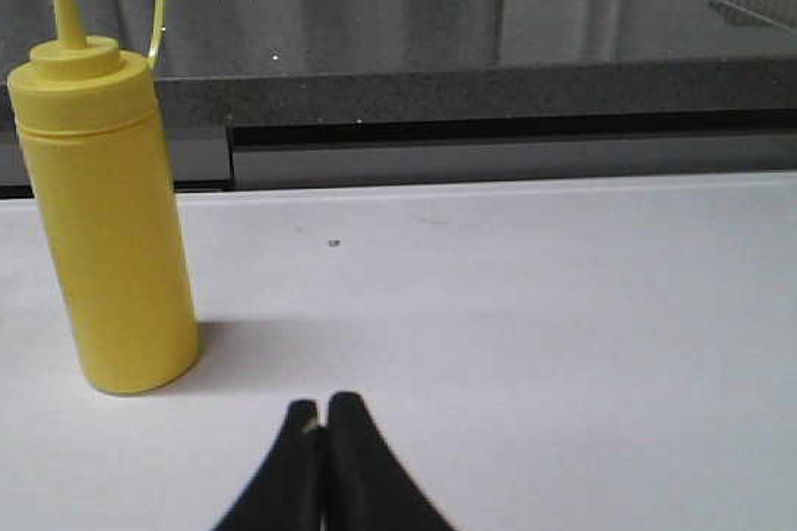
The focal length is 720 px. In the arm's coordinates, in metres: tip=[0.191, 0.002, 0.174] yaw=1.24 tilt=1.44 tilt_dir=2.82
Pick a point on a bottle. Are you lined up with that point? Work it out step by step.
Bottle: pixel (84, 98)
Going straight down, the gripper lands: below the picture
Error right in the picture ≈ -0.103 m
Error up in the picture ≈ 0.204 m
Picture right, in the arm's axes = (cos(yaw), sin(yaw)) = (cos(1.24), sin(1.24)) = (0.325, 0.946)
Picture up, in the arm's axes = (-sin(yaw), cos(yaw)) = (-0.946, 0.325)
Move = error right × picture right + error up × picture up = -0.103 × (0.325, 0.946) + 0.204 × (-0.946, 0.325) = (-0.226, -0.031) m
New position = tip + move = (0.191, 0.002) + (-0.226, -0.031) = (-0.035, -0.029) m
Distance to move = √((-0.226)² + (-0.031)²) = 0.228 m
Lined up (within 0.02 m)? 0.228 ≥ 0.02, so no
